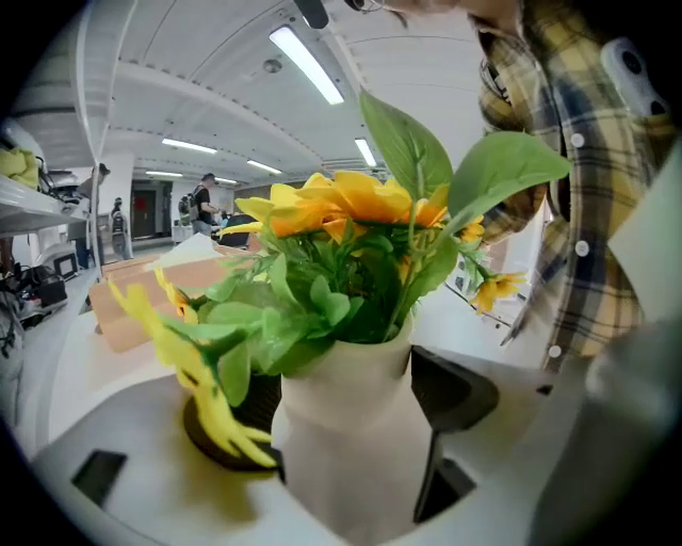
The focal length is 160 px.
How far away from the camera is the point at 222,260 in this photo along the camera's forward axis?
0.642 ft

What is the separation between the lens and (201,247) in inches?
8.43

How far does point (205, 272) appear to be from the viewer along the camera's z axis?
177 mm
